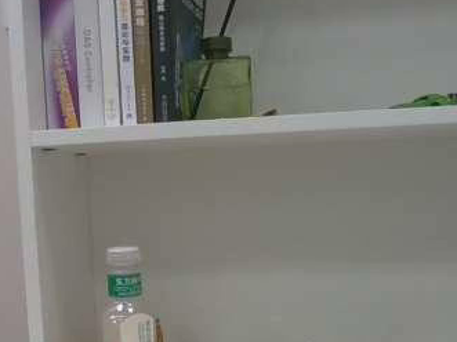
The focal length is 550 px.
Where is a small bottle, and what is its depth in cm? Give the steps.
Position in the image: (129, 328)
Opposite edges: (103, 326), (155, 323)
Span in pixels = √((155 - 103)² + (326 - 323)²) = 52 px
True span ≈ 6.2 cm
Depth = focal length · true span / span in pixels = 550 · 6.2 / 52 = 65.6 cm
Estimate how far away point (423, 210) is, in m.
0.79
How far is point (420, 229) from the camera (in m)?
0.80
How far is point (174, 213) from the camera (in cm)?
85.0
